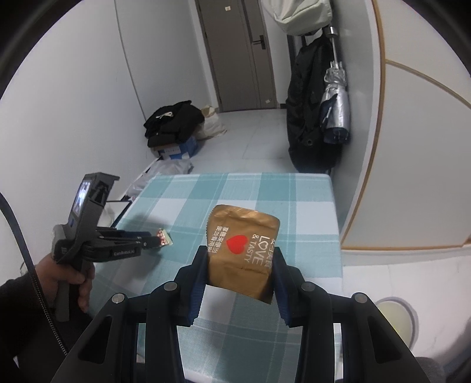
> Does the gold pouch come in narrower than 0.85 inches? Format: JSON
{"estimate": false}
> Which direction, right or left, would a robot push the gold pouch to get it to the wrapper? Format: JSON
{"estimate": "left"}
> If the wrapper were pushed to the gold pouch, would it move closer to the viewer or farther from the viewer? Format: JSON
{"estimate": "closer"}
